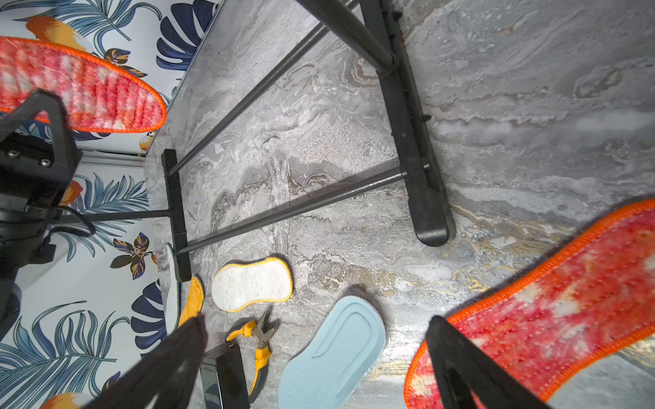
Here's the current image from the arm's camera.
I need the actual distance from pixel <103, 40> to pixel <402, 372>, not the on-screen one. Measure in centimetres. 75.8cm
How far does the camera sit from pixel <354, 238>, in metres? 0.269m
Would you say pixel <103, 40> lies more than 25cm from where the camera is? yep
